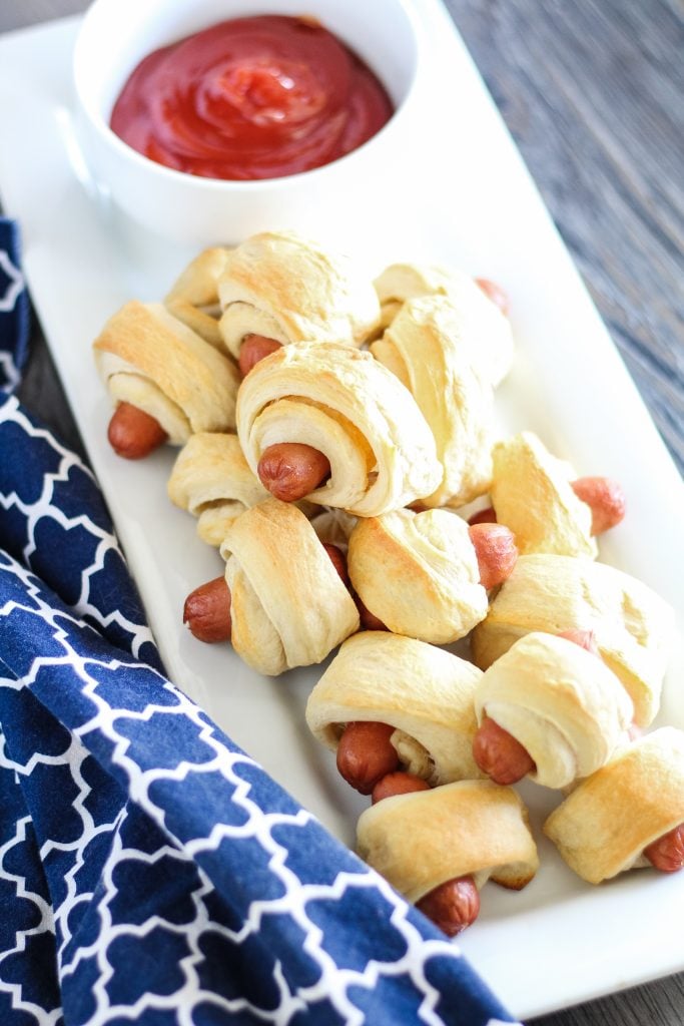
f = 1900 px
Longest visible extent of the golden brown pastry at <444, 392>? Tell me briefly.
I'd put the golden brown pastry at <444, 392> at 5.2 centimetres.
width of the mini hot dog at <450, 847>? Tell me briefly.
Somewhere near 4.0 centimetres.
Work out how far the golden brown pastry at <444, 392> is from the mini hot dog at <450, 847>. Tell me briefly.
Roughly 11.7 centimetres.
